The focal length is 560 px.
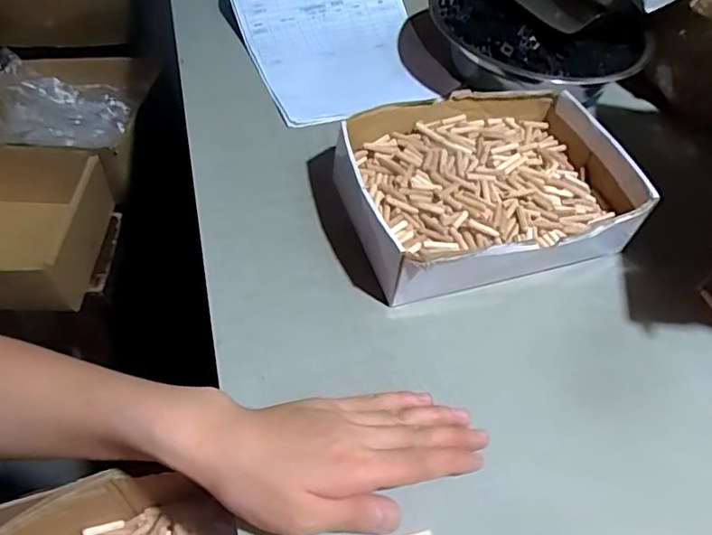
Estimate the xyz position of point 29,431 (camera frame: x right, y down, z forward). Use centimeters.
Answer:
(-20.0, 10.1, 34.3)

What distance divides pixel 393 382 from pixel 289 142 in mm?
275

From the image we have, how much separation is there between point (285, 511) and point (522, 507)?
0.161 metres

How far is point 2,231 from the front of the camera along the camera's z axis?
0.827 meters

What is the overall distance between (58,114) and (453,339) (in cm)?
81.4

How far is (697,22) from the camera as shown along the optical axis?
586mm

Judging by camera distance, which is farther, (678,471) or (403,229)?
(403,229)

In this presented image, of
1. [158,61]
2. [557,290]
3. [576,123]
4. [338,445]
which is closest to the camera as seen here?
[338,445]

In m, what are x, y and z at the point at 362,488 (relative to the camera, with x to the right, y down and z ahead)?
(0.004, 0.129, 0.326)

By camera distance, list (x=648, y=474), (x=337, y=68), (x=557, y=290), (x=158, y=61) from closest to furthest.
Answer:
(x=648, y=474)
(x=557, y=290)
(x=337, y=68)
(x=158, y=61)

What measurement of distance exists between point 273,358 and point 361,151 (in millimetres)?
209

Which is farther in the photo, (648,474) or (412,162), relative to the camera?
(412,162)

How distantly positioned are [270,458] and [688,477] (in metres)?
0.292

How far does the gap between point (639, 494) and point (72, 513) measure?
0.394m

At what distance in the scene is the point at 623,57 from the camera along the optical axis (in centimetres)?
60.5

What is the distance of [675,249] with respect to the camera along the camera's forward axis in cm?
51.4

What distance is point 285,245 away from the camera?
1.588 ft

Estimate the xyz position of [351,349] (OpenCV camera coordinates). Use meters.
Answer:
(-0.004, 0.062, 0.425)

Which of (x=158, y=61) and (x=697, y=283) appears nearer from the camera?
(x=697, y=283)

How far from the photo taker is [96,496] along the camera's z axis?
39.7 cm

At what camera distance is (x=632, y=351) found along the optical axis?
1.456 ft

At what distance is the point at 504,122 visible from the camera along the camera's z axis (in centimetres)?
55.2

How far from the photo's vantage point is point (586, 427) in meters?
0.404
